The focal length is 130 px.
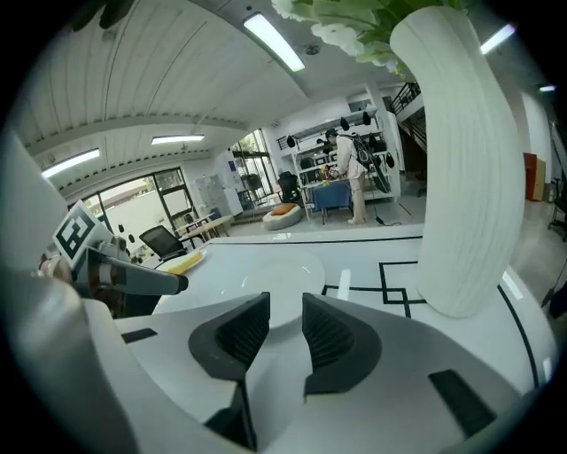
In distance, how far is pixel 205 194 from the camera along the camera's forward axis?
3.714 meters

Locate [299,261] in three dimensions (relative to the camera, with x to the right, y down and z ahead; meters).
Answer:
(0.023, 0.057, 0.229)

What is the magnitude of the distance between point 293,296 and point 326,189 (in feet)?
6.733

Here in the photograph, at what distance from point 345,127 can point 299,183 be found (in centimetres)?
148.5

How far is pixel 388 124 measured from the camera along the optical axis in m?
1.849

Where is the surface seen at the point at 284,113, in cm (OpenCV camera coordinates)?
(-4.5, -303.9, 288.6)

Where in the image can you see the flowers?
(341, 21)

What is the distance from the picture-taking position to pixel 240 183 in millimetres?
5342

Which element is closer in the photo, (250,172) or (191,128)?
(191,128)

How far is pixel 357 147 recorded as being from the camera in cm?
151.3

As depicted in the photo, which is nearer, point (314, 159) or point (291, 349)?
point (291, 349)

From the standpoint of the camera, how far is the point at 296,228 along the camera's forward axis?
260.7 centimetres

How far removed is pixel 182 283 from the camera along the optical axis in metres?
0.133

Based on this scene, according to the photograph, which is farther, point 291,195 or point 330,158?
point 291,195

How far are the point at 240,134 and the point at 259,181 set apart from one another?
7.321 feet

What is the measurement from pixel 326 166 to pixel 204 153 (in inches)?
171.50

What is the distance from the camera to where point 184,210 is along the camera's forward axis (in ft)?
11.966

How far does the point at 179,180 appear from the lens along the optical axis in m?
3.495
